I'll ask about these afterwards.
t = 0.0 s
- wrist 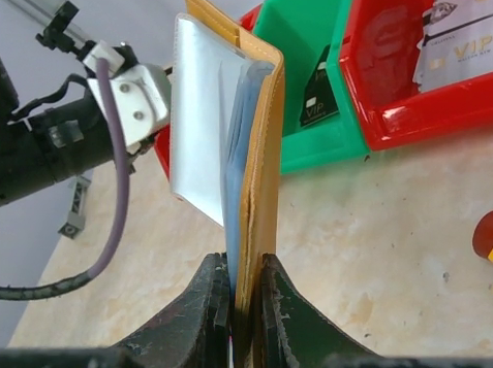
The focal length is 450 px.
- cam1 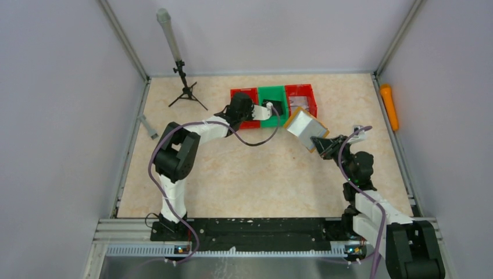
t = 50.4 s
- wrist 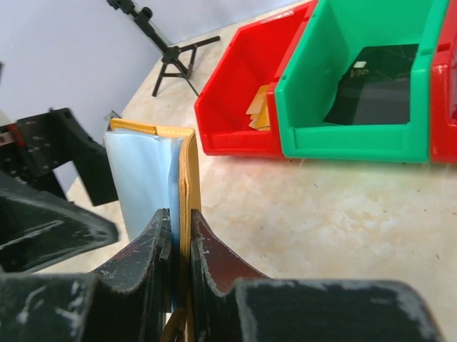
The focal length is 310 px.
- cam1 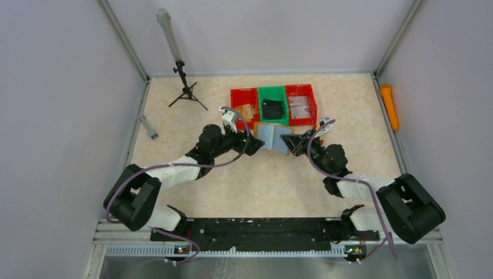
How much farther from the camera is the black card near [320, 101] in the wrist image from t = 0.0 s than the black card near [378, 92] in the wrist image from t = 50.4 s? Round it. 11 centimetres
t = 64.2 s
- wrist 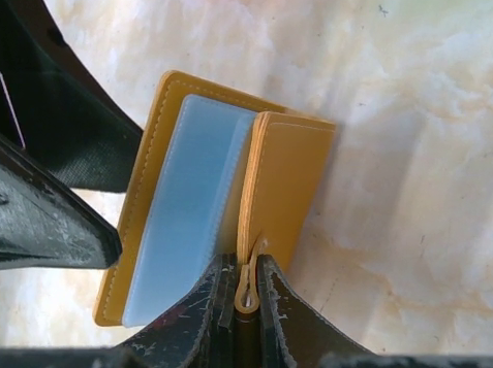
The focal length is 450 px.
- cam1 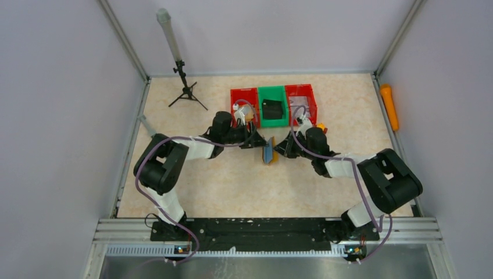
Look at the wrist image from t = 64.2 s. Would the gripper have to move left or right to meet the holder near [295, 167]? right
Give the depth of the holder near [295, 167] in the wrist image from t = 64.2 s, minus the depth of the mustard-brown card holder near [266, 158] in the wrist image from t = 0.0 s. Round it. 4 centimetres
